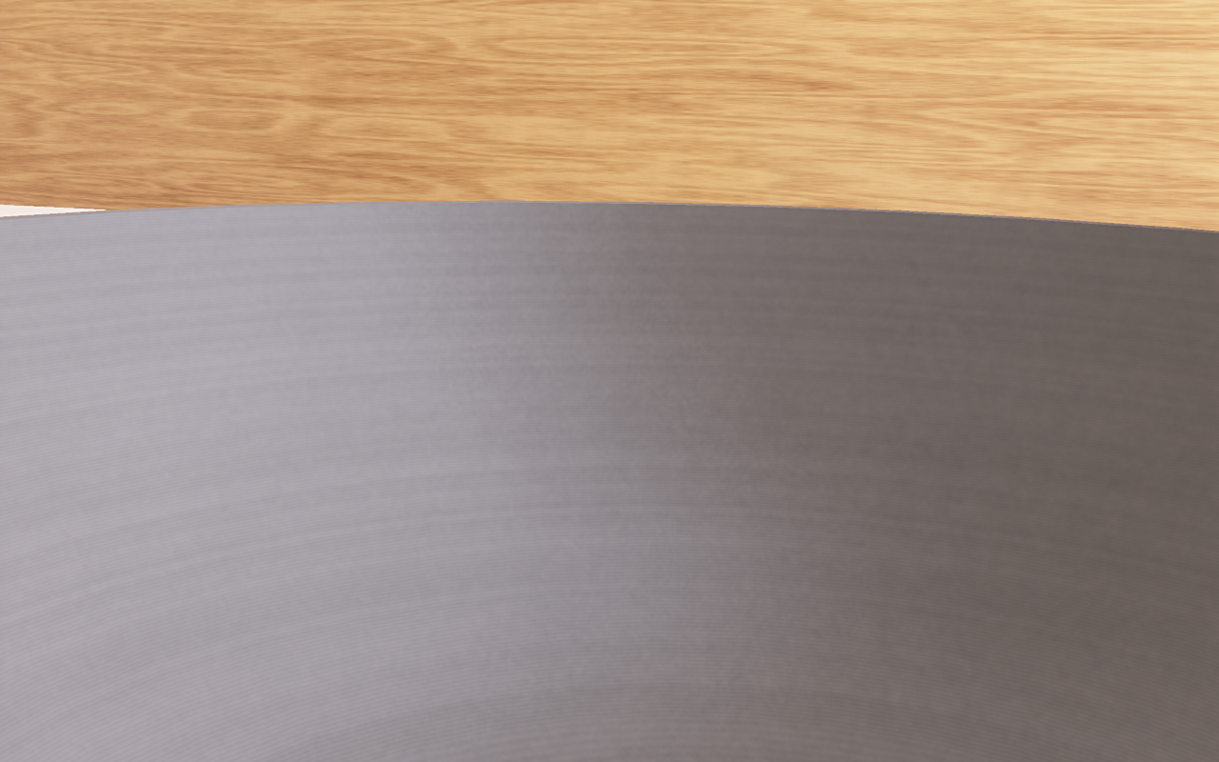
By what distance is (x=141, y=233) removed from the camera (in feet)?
0.551

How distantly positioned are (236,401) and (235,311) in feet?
0.035

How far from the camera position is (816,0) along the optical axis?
2.466 metres

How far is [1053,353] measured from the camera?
0.589 ft

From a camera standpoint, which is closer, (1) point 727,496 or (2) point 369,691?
(2) point 369,691

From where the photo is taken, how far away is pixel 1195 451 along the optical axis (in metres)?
0.168

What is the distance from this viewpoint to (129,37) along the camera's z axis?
9.867ft

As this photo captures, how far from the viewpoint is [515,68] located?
2.695 metres

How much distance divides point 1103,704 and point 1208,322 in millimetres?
46

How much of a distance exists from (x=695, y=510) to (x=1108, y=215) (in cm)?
231.4

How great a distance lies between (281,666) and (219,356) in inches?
1.44

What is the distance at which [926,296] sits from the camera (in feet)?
0.613

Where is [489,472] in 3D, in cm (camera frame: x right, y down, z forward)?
(-1.4, 1.1, 17.9)

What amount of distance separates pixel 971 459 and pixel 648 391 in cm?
4.0

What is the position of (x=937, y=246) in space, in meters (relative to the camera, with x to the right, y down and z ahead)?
(0.040, -0.017, 0.188)

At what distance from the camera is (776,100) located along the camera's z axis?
2.521m

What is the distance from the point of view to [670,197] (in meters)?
2.624

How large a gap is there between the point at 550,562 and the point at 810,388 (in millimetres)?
39

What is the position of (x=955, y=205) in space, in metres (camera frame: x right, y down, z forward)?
(0.554, -0.281, 2.438)

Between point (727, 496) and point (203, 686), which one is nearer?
point (203, 686)

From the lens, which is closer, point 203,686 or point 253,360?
point 203,686
